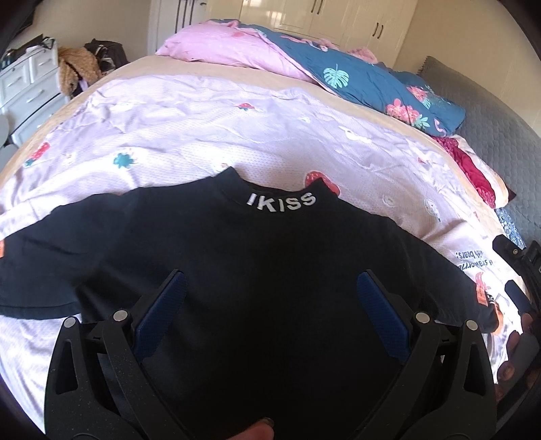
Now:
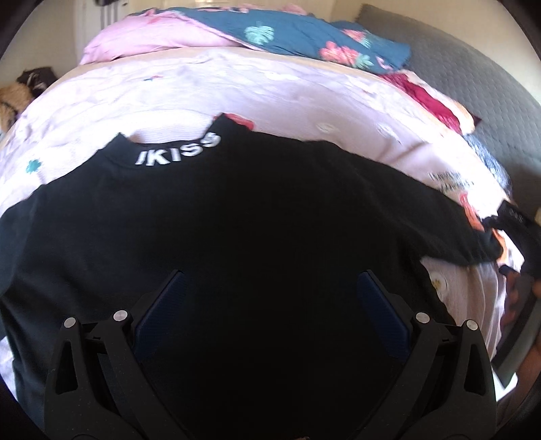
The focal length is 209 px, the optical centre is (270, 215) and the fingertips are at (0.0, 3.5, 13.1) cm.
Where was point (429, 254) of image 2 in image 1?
[438, 319]
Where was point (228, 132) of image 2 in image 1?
[322, 196]
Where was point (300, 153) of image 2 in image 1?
[370, 226]
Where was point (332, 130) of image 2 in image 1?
[392, 204]
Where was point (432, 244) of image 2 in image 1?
[442, 312]
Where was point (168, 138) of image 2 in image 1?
[268, 183]
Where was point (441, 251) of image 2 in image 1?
[448, 319]
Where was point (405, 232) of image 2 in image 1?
[425, 299]
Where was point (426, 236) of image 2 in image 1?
[440, 305]
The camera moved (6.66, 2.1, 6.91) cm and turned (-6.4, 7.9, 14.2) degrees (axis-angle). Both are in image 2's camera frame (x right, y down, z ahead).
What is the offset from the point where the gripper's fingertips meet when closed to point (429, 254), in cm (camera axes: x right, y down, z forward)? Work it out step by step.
In image 1: (438, 319)
Lens distortion: too large to triangulate
Depth by eye ~ 15.7 cm
Right of the camera ~ 15.5 cm
Down from the camera ~ 3.8 cm
From the fingertips = (right, down, depth) - fingertips = (15.5, 3.8, 15.7) - (0.0, 3.5, 13.1) = (15.5, 0.3, 2.6) cm
Would the fingertips close on that exact spot? no
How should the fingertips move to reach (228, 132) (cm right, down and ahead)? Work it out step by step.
In image 1: (322, 196)
Lens distortion: too large to triangulate
Depth by eye ~ 21.3 cm
Right of the camera ~ -4.6 cm
Down from the camera ~ -9.1 cm
From the fingertips = (right, down, depth) - fingertips = (-4.6, -9.1, 21.3) - (0.0, 3.5, 13.1) = (-4.6, -12.6, 8.2) cm
Would the fingertips close on that exact spot? no
